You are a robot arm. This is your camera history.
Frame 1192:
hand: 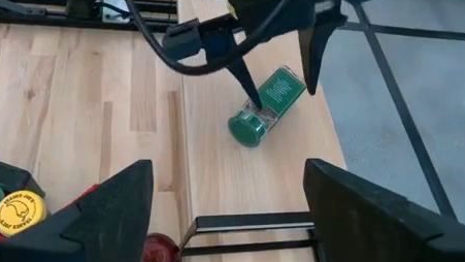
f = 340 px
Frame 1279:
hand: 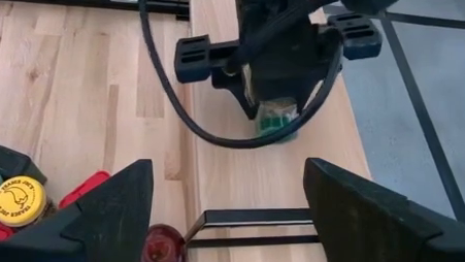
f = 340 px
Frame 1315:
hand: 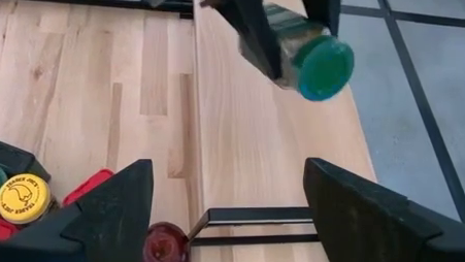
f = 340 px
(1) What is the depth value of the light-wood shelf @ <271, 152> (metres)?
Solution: 0.375
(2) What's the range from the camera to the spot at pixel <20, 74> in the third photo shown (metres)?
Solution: 0.485
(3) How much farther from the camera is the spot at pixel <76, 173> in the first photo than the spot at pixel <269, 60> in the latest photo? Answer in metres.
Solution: 0.235
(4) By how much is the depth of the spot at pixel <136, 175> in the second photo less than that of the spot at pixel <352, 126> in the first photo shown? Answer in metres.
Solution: 1.598
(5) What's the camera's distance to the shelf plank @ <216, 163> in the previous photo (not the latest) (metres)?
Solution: 0.353
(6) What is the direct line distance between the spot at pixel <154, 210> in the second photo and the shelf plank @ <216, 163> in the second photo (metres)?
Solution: 0.157
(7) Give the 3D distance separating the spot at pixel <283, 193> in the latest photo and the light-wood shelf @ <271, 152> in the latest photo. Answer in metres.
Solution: 0.046
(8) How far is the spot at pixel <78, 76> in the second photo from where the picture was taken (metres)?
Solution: 0.509
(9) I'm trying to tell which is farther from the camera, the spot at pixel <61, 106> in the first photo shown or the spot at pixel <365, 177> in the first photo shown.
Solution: spot at pixel <365, 177> in the first photo shown
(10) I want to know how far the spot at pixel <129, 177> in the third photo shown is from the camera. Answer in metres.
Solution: 0.088
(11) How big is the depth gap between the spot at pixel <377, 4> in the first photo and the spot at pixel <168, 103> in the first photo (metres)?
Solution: 1.650
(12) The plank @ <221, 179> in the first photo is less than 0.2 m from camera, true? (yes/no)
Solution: No
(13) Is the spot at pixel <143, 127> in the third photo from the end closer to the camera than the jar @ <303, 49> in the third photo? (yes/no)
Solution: No
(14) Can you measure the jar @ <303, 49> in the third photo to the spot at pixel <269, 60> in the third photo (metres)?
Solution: 0.024
